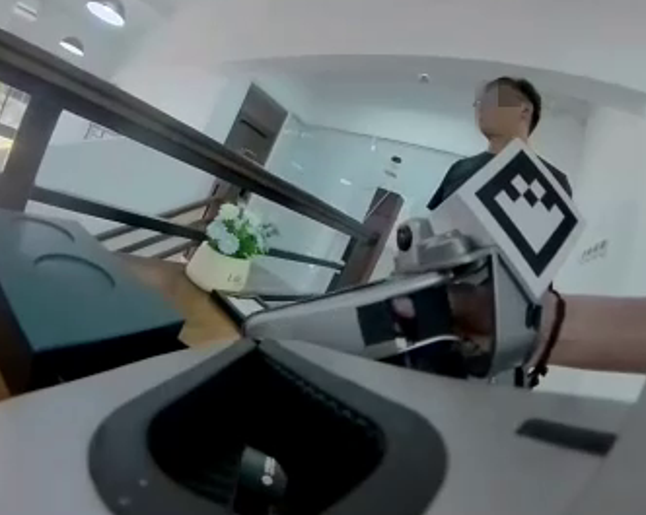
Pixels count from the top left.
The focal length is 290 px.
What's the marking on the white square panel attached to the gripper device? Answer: It has a black-and-white fiducial-style marker with a thick black border and a blocky pattern inside.
Looking at this photo, what's the depth of the spot at pixel x=18, y=368? I need it in centimeters. Answer: 12.7
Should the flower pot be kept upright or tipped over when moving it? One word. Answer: Upright
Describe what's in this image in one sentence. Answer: A tilted wrist-level view of a bright indoor space with dark railings, where a person in a dark top stands behind a gripper device, near a potted arrangement of flowers and a dark teal box.
